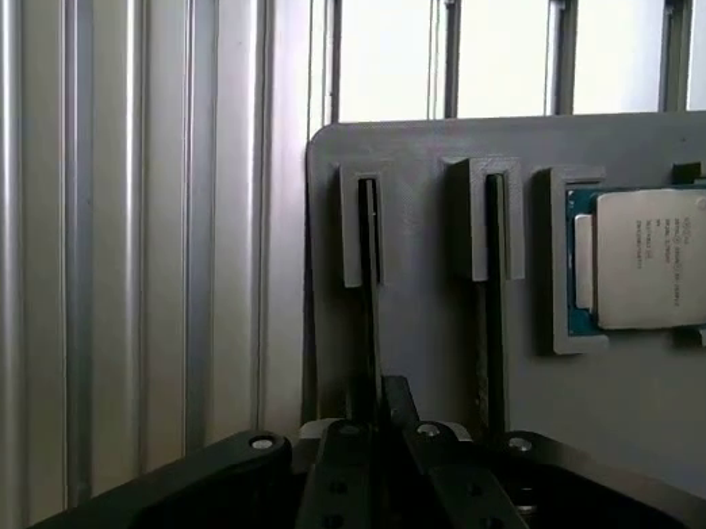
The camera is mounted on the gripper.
Q: So how far away from us is the spot at (597, 451) in this picture in centimeters?
A: 18.3 centimetres
Q: Tell me how far into the scene the spot at (8, 49) sits, measured from the camera. Measure in centimeters.
A: 16.7 centimetres
Q: I'd like the distance from the camera to the spot at (27, 194). Measure in centimeters.
A: 17.1 centimetres
